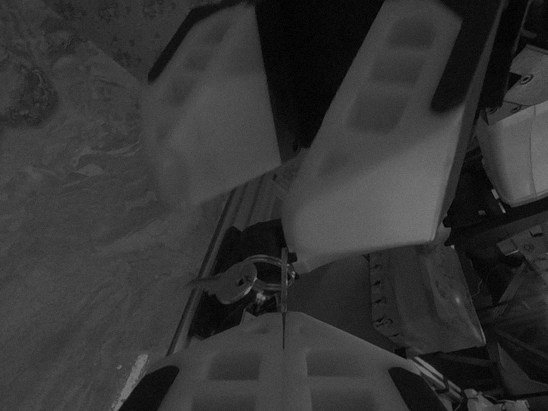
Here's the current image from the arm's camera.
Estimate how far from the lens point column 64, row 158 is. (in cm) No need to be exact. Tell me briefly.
43 cm.
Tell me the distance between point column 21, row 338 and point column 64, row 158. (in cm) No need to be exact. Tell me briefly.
Approximately 22 cm.
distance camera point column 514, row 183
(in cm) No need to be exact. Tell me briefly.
Estimated at 28 cm.
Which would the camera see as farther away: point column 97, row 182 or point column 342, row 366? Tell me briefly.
Farther: point column 97, row 182
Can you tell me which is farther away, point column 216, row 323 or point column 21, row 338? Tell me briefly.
The farther one is point column 216, row 323.
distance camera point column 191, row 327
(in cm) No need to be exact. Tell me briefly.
Point column 191, row 327 sits about 45 cm away.
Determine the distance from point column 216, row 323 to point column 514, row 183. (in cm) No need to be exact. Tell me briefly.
Just about 39 cm.
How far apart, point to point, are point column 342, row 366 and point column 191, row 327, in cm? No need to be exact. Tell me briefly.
The distance is about 42 cm.
